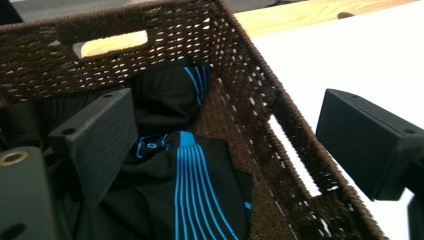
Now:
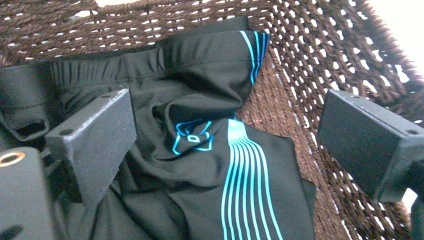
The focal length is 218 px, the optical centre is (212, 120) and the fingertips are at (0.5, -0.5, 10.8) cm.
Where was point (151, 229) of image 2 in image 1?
[122, 217]
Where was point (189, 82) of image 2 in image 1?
[149, 107]
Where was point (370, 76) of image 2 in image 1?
[263, 90]
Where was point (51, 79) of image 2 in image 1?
[42, 112]
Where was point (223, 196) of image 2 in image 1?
[176, 184]
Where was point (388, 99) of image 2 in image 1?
[271, 103]
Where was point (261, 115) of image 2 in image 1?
[210, 128]
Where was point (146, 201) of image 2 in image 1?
[118, 196]
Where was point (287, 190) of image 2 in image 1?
[221, 175]
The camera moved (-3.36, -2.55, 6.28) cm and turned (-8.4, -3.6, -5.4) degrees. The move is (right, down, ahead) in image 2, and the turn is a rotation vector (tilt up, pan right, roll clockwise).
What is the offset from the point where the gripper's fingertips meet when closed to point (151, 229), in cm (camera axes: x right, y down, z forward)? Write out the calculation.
Match in image 1: (122, 217)
Lens distortion: small
With the camera's turn undone = (122, 217) rotated by (8.4, 3.6, 5.4) degrees = (135, 172)
Disparity in y = 172 - 229 = -57 px
Pixels from centre = 172 - 120 = 52 px
Depth = (focal length × move down - pixels from centre × move ahead) / disparity = (218 × (-2.55) - 52 × 6.28) / (-57) = (-555.9 - 326.56) / (-57) = -882.46 / (-57) = 15.5 cm
Right of the camera ≈ -4.3 cm
Down from the camera ≈ 7.9 cm
From the fingertips = (right, down, depth) - fingertips = (-4.3, 7.9, 15.5) - (0.5, -0.5, 10.8) = (-4.8, 8.4, 4.7) cm
Between the fingers? no
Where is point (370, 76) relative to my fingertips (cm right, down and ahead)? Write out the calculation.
Match in image 1: (263, 90)
Lens distortion: small
With the camera's turn undone = (263, 90) rotated by (8.4, 3.6, 5.4) degrees = (284, 62)
Disparity in x = 284 - 370 = -86 px
Pixels from centre = 284 - 212 = 72 px
Depth = (focal length × move right - pixels from centre × move ahead) / disparity = (218 × (-3.36) - 72 × 6.28) / (-86) = (-732.48 - 452.16) / (-86) = -1184.64 / (-86) = 13.8 cm
Right of the camera ≈ 10.2 cm
Down from the camera ≈ -2.8 cm
From the fingertips = (right, down, depth) - fingertips = (10.2, -2.8, 13.8) - (0.5, -0.5, 10.8) = (9.7, -2.3, 3.0) cm
Between the fingers? no
